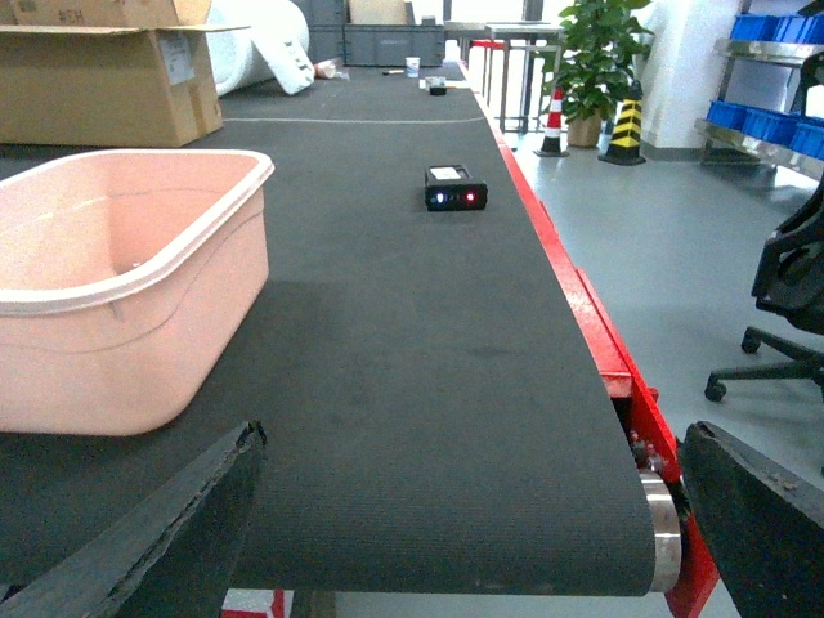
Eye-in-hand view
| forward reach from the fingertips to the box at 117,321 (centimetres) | 20 |
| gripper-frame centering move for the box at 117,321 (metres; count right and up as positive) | -0.21, -0.09 |
